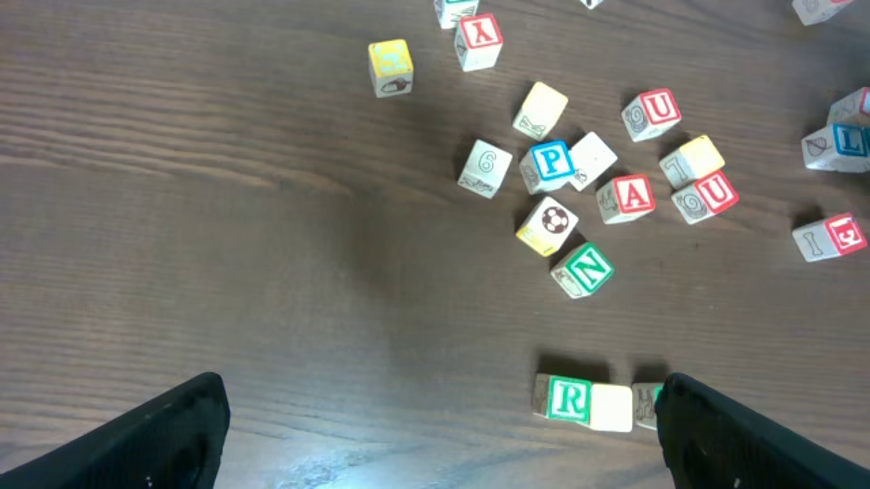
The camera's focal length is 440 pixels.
Question: Would taping a card over the left half of the image leave the red-lettered cube near (x=627, y=198) mostly uncovered?
Answer: Yes.

Question: In Hebrew reading order, which of the yellow-faced cube near (x=390, y=65) or the red-lettered cube near (x=627, y=198) would be read first?
Answer: The red-lettered cube.

Question: Which of the yellow-faced cube near (x=390, y=65) or the red-lettered cube near (x=627, y=198) has the larger y coordinate if y increases upward in the image?
Answer: The yellow-faced cube.

Question: If this photo were mirrored top-to-bottom, would the yellow-faced cube near (x=390, y=65) appear on the left or right of the green-lettered stray cube near (x=563, y=394)?
Answer: Left.

